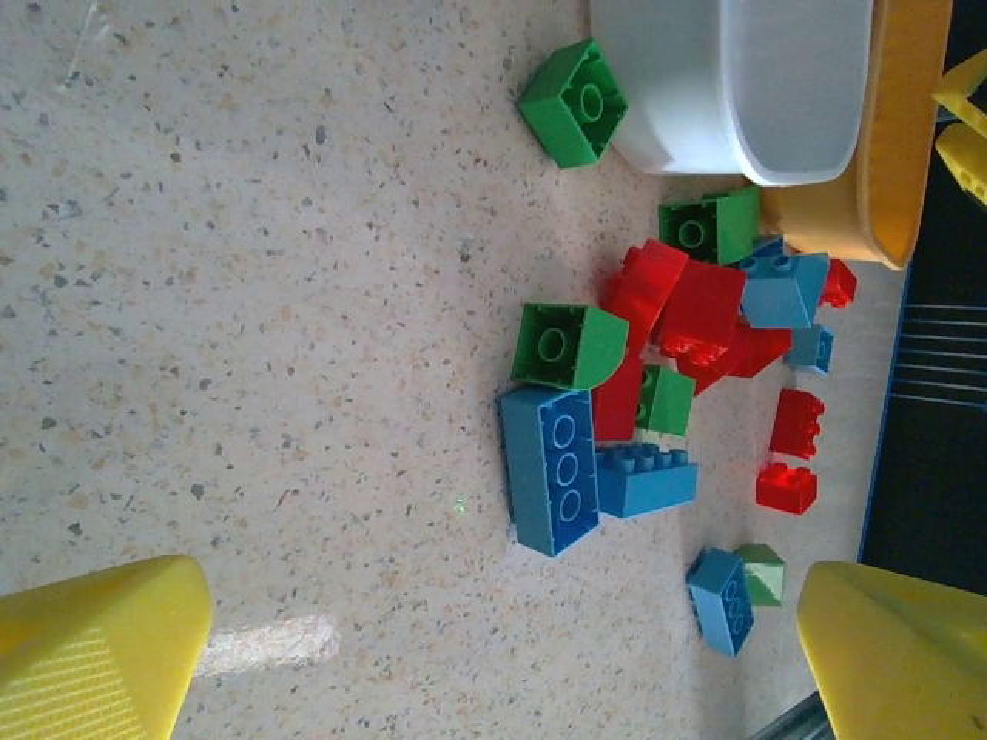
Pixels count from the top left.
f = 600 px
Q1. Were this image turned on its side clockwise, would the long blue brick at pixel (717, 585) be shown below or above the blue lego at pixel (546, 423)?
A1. below

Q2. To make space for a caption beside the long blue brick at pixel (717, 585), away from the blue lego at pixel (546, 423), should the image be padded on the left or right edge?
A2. right

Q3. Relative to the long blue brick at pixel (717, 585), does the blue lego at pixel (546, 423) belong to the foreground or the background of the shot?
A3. the foreground

